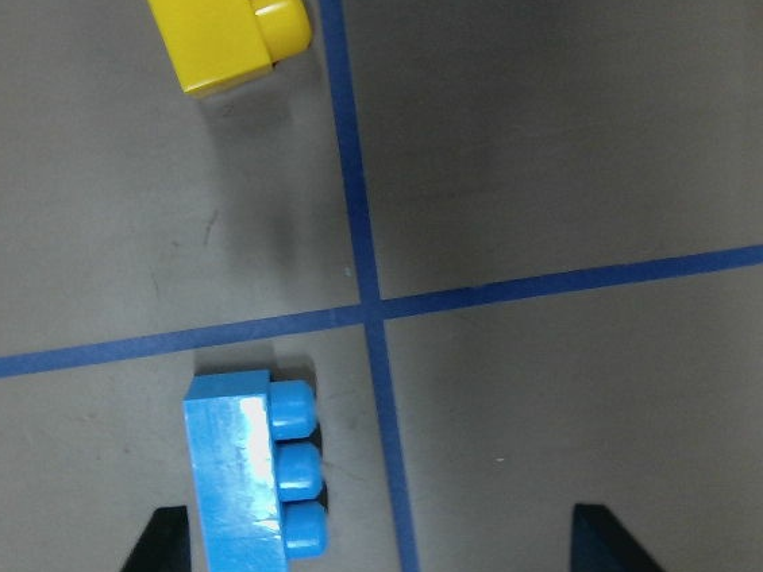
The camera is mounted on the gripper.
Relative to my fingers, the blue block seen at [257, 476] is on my left.
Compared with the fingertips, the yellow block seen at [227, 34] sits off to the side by 53 millimeters left.
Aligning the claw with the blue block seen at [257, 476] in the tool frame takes 47 millimeters left and 38 millimeters down.
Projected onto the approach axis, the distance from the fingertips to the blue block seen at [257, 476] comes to 113 millimeters.
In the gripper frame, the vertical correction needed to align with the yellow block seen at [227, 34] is 145 millimeters up.
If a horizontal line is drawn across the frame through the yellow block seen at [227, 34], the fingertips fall below it.
